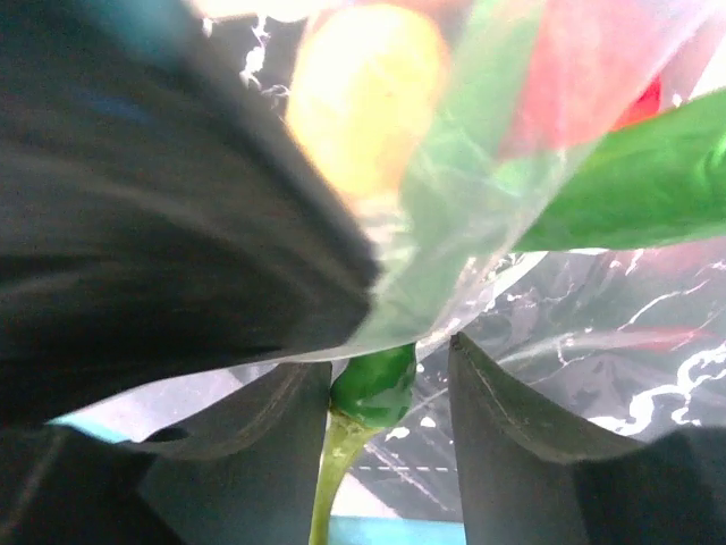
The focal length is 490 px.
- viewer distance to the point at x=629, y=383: 11 in
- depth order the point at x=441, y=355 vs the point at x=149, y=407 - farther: The point at x=149, y=407
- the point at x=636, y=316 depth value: 10 in
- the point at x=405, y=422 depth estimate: 15 in
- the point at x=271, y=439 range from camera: 3 in
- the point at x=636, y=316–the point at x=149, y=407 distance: 19 in
